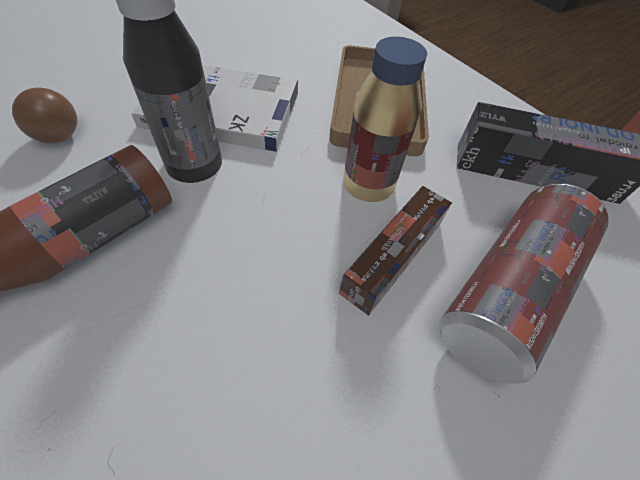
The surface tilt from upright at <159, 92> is 1°.
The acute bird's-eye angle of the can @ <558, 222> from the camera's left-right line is 50°.
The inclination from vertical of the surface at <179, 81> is 0°.
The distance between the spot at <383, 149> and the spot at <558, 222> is 116 millimetres.
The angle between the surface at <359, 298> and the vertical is 0°.
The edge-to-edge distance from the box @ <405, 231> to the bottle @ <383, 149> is 20 millimetres.
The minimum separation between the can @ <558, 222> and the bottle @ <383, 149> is 83 millimetres.
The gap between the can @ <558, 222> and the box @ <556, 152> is 41 millimetres.
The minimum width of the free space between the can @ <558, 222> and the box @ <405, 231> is 36 millimetres.
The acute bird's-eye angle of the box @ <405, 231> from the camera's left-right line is 51°.
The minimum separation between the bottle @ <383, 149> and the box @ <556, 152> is 58 millimetres.
